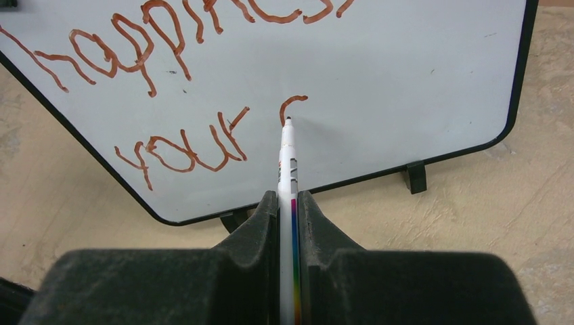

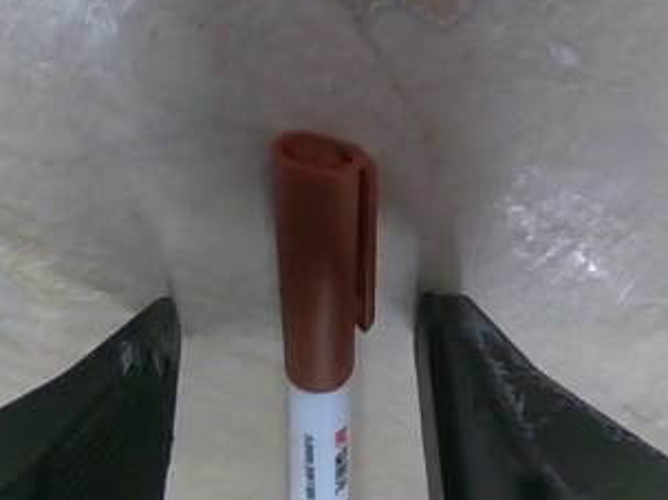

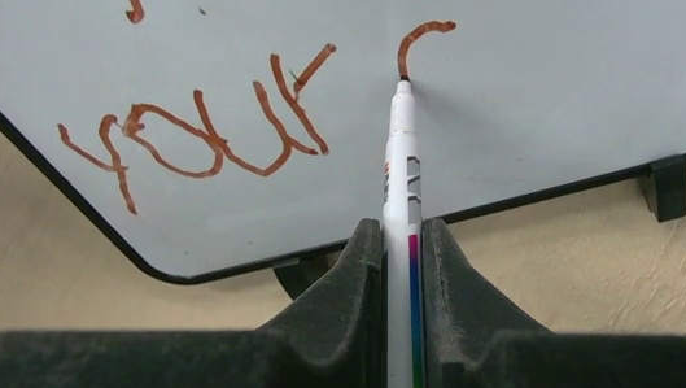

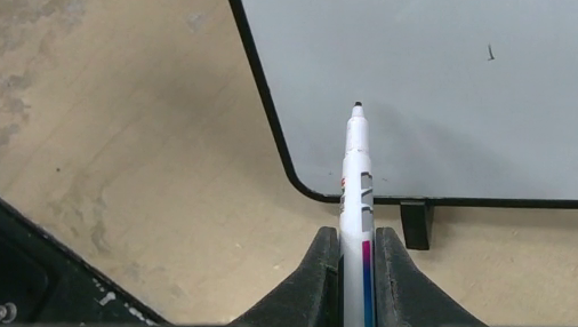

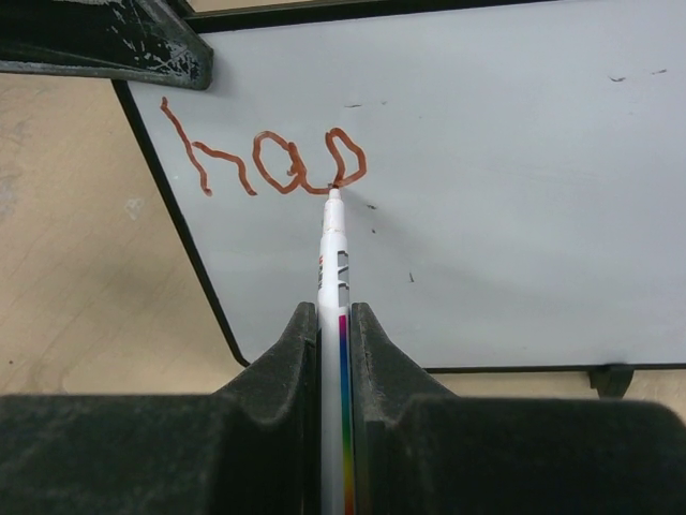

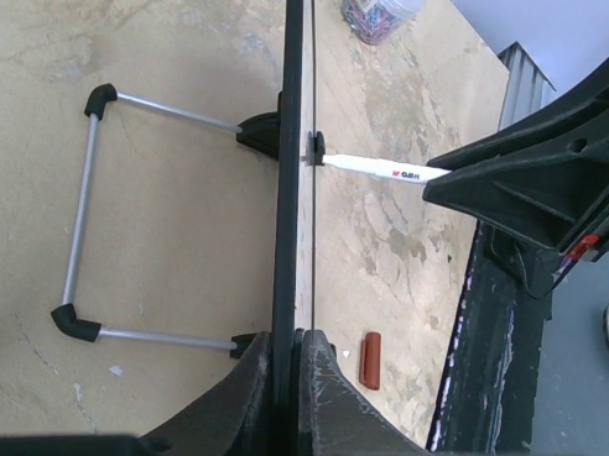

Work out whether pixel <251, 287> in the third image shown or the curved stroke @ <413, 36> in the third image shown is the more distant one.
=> Pixel <251, 287> in the third image shown.
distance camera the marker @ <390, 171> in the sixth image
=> 0.291 m.
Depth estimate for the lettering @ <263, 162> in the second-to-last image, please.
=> 0.197 m.
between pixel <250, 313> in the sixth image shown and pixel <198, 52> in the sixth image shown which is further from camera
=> Pixel <198, 52> in the sixth image shown.
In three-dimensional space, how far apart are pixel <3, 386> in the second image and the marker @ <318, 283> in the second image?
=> 0.061 m.
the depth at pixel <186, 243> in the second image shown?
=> 0.145 m.
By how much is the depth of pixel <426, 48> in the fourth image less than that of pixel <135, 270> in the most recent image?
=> 0.110 m.
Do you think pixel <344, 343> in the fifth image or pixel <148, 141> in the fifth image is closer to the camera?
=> Pixel <344, 343> in the fifth image.
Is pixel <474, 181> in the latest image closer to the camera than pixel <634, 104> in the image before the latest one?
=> No.
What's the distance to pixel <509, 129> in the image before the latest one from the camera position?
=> 0.179 m.
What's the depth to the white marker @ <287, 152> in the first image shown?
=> 0.161 m.
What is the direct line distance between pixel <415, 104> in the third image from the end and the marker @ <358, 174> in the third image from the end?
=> 0.080 m.
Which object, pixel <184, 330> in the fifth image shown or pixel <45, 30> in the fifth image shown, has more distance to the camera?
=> Pixel <184, 330> in the fifth image shown.
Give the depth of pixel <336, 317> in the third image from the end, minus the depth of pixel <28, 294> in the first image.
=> -0.210 m.
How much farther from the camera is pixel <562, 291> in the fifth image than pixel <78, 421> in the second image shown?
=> 0.138 m.
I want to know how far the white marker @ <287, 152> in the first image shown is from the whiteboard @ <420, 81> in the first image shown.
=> 0.097 m.
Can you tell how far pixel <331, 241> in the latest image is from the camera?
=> 0.413 m.
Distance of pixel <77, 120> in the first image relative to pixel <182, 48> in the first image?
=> 0.096 m.
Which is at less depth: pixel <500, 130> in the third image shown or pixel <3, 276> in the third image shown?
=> Pixel <500, 130> in the third image shown.
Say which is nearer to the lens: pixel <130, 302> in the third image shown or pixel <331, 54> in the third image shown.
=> Pixel <331, 54> in the third image shown.
